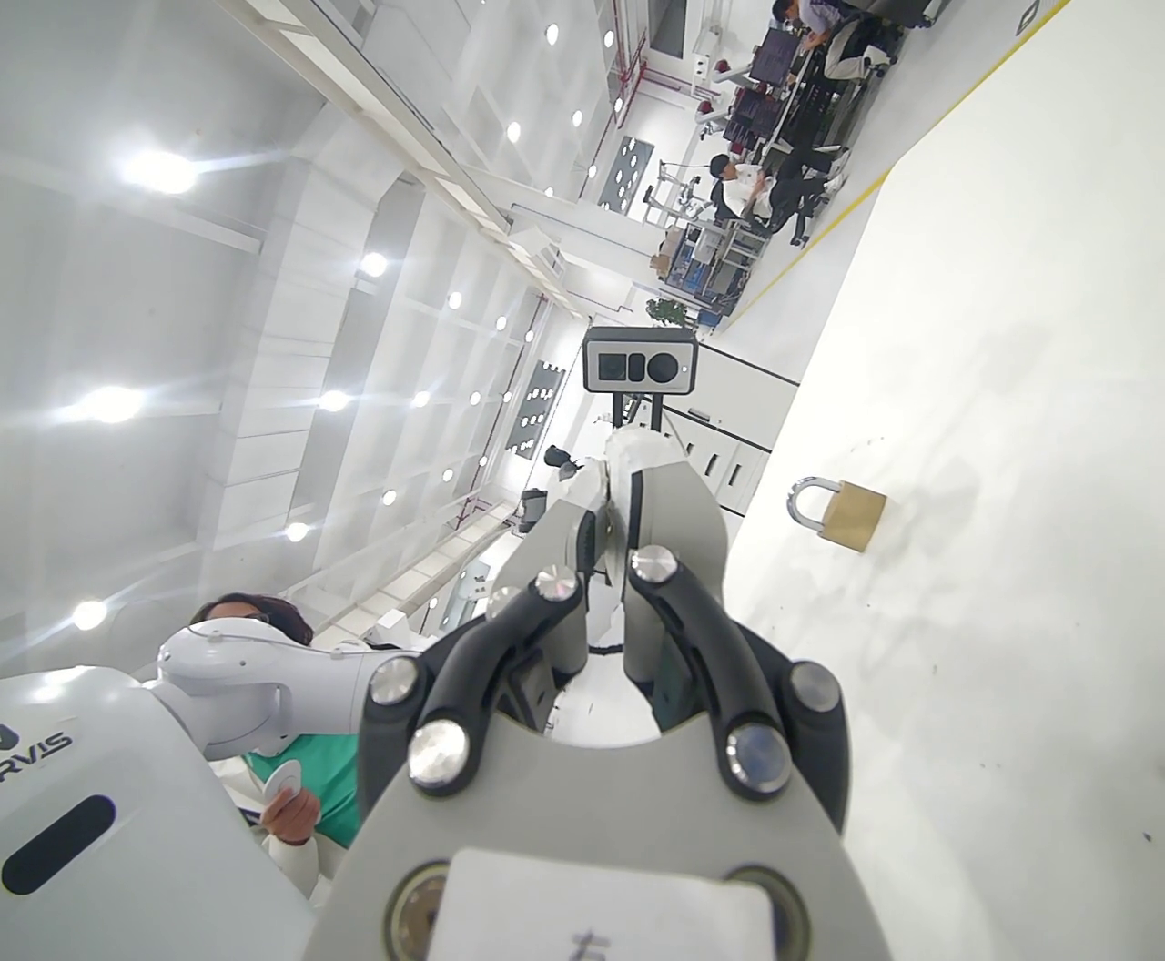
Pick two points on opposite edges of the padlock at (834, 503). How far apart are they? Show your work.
Actual size ≈ 4.1 cm
Endpoints: (822, 536), (844, 481)
Size in the image = √((844 - 822)² + (536 - 481)²) = 59 px
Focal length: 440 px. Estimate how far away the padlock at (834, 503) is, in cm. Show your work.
Distance = focal length × actual size / size in the image = 440 × 4.1 / 59 = 30.6 cm
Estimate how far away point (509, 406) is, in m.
6.810
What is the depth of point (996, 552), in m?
0.191
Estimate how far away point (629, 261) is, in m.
5.464
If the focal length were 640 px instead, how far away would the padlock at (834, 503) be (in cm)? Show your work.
Distance = focal length × actual size / size in the image = 640 × 4.1 / 59 = 44.5 cm
